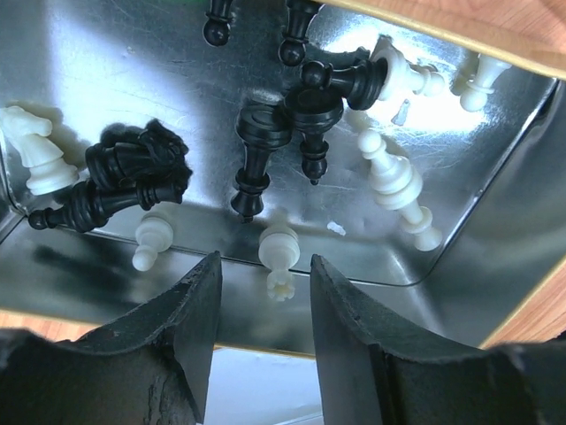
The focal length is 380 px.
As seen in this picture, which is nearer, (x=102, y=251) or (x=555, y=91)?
(x=555, y=91)

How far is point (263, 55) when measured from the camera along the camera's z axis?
126 millimetres

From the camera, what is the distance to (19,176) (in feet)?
0.49

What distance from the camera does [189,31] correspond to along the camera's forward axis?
0.12 meters

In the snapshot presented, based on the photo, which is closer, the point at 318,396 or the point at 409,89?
the point at 409,89

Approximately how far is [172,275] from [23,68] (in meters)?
0.09

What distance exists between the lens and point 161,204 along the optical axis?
15.9 centimetres

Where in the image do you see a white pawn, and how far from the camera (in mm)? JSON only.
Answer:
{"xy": [278, 254], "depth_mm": 165}

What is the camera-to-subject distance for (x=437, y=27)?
8.0 cm

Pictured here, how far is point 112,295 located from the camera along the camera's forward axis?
0.14m

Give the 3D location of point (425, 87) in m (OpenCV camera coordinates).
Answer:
(0.046, -0.040, 0.124)

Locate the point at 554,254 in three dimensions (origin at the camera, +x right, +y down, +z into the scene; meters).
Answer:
(0.083, 0.013, 0.118)

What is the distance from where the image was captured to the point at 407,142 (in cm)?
14.6

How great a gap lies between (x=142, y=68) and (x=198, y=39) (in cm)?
2.2

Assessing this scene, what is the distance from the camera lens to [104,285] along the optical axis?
145 mm

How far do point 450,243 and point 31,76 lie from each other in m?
0.18

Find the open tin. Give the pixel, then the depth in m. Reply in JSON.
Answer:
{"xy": [490, 221], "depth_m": 0.151}

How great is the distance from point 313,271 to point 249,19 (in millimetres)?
84
